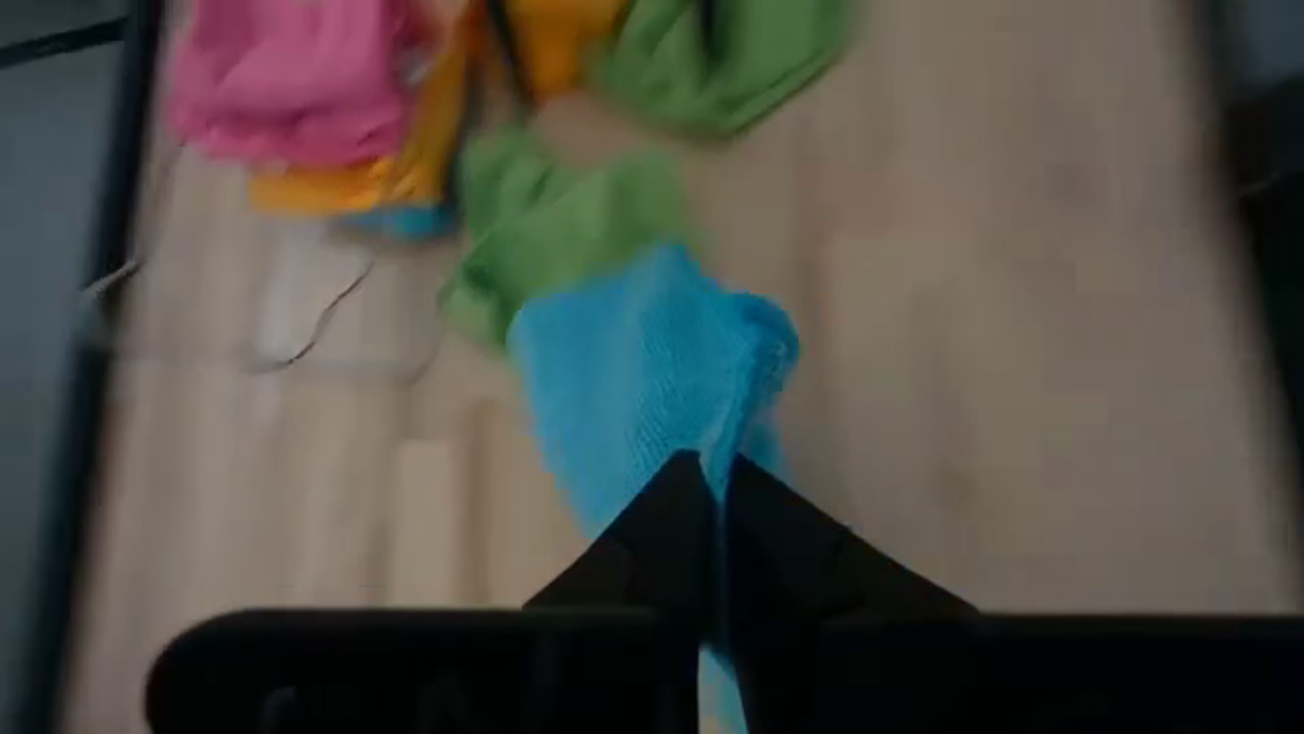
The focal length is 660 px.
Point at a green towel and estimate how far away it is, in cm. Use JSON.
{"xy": [781, 33], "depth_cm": 38.7}
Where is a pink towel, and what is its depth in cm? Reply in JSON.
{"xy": [288, 88], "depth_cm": 36.2}
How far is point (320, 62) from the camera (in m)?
0.357
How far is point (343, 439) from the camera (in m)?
0.433
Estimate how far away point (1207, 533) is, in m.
0.307
